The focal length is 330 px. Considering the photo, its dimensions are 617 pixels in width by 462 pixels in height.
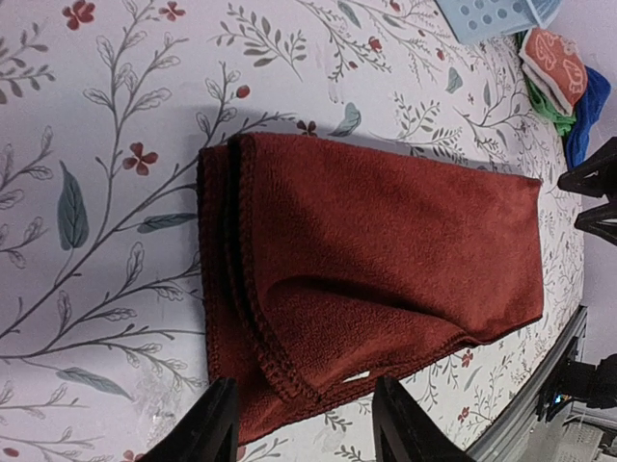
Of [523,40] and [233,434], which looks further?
[523,40]

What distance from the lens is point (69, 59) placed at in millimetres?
104

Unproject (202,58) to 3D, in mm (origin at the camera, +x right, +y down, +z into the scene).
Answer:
(-48, -79, 135)

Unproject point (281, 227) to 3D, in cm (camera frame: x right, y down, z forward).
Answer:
(-1.0, 0.0, 13.8)

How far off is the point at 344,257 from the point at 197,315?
7.3 cm

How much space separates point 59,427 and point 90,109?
14.0 cm

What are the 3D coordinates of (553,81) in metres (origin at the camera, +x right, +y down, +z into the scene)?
(0.331, -0.194, 0.322)

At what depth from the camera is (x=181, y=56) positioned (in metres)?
0.130

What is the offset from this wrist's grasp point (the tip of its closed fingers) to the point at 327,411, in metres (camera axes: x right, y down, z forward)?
(0.012, 0.051, 0.069)

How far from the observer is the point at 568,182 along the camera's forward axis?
0.230 metres

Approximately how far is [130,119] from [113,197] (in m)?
0.034

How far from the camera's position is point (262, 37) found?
5.91 inches

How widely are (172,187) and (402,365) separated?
158 millimetres

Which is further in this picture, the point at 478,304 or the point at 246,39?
the point at 478,304

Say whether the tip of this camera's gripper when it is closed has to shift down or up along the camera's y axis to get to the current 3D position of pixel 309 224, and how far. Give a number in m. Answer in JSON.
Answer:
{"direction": "up", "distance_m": 0.053}

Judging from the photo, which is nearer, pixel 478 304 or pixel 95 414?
pixel 95 414

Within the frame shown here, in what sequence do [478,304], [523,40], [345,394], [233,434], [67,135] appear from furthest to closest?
[523,40] > [478,304] > [345,394] > [67,135] > [233,434]

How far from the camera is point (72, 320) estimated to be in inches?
4.19

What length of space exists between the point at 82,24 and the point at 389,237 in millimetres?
186

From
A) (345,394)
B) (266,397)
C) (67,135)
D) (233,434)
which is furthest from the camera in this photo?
(345,394)

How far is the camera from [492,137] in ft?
0.871

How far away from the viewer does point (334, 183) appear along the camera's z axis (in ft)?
0.491

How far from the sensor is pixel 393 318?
0.499 ft

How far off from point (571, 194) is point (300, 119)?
519mm

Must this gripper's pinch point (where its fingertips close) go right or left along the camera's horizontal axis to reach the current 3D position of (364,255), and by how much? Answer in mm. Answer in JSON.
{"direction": "right", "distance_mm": 29}

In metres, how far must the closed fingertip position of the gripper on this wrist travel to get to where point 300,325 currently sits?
0.043

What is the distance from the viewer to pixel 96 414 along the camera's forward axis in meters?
0.108
